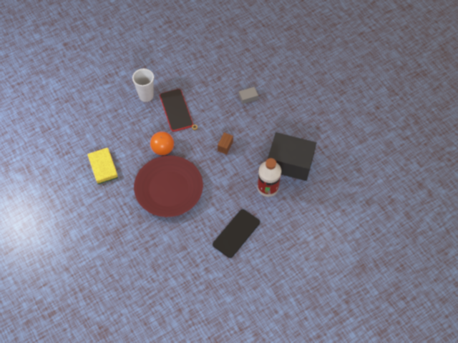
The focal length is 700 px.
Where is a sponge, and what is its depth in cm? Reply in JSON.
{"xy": [102, 166], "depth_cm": 213.0}
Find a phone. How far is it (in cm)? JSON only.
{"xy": [176, 110], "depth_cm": 224.8}
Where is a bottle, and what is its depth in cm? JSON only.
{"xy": [269, 178], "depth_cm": 201.8}
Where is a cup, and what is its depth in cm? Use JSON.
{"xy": [144, 84], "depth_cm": 226.6}
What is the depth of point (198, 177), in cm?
212.1
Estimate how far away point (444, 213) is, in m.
2.09
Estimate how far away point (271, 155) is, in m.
2.09
